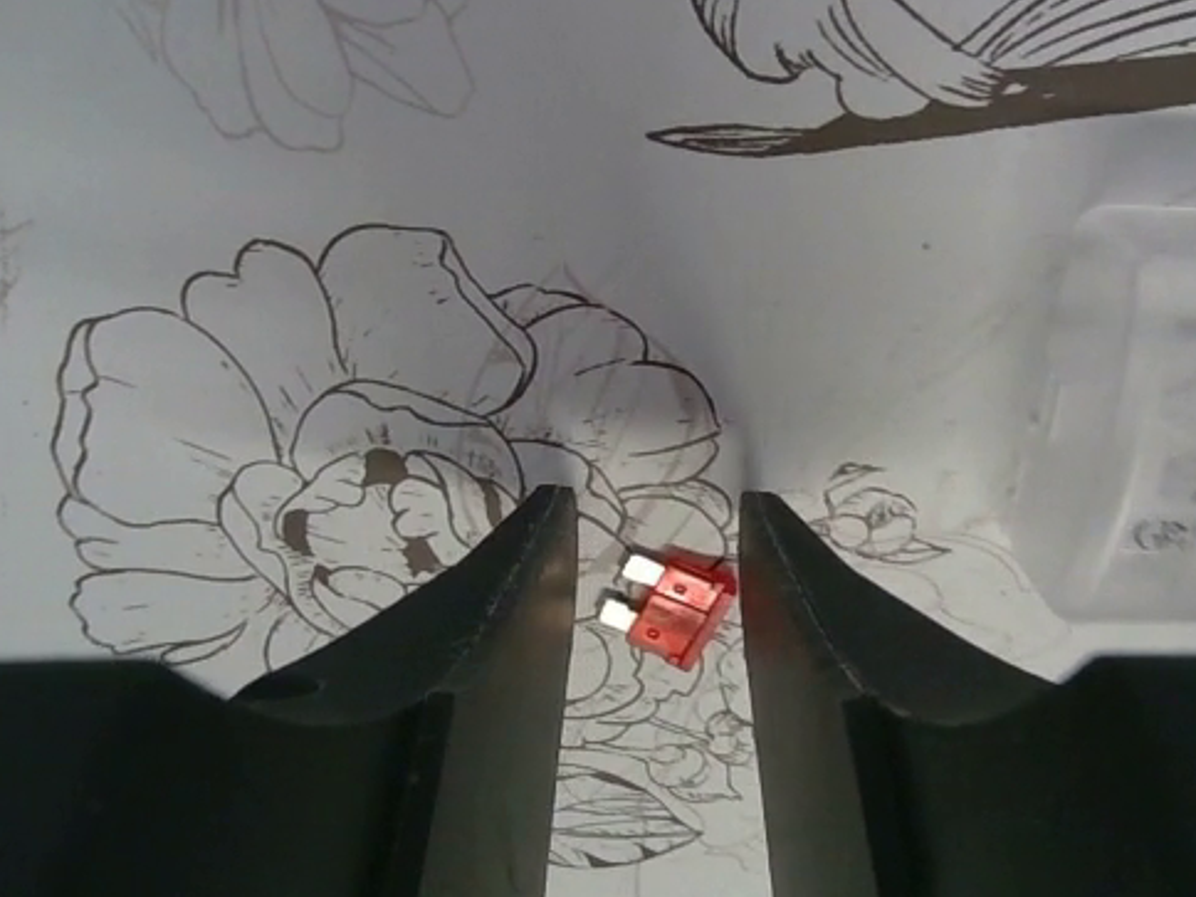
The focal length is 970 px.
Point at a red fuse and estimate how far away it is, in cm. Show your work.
Location: (673, 621)
Edges: (622, 573), (718, 624)
Apparent size = sqrt((718 - 622)^2 + (624 - 573)^2) = 109 px
Actual size: about 1.9 cm
Depth = focal length * actual size / apparent size = 970 * 1.9 / 109 = 16.9 cm
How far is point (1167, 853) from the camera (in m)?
0.030
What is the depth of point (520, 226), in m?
0.135
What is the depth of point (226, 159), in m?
0.129
